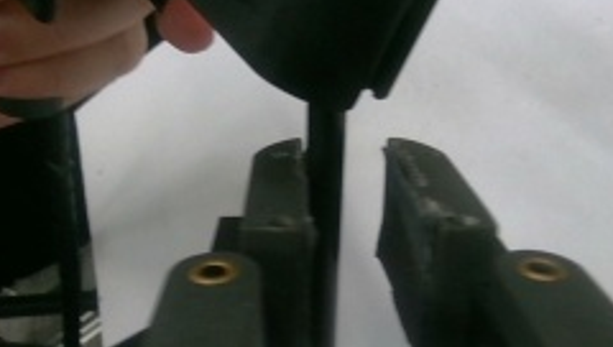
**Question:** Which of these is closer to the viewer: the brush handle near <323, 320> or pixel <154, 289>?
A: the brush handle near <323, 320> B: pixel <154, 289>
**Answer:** A: the brush handle near <323, 320>

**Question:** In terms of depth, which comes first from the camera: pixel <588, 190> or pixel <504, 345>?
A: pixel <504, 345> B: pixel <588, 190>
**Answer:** A: pixel <504, 345>

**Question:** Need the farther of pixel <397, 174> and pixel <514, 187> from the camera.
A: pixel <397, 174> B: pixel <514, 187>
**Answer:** B: pixel <514, 187>

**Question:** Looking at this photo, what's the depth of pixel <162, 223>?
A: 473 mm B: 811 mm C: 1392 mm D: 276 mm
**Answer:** D: 276 mm

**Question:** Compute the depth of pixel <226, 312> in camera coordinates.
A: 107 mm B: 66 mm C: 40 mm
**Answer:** B: 66 mm

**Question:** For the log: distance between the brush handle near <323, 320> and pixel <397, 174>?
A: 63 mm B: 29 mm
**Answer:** B: 29 mm

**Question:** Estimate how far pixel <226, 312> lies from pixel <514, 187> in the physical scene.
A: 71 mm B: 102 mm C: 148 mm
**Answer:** C: 148 mm

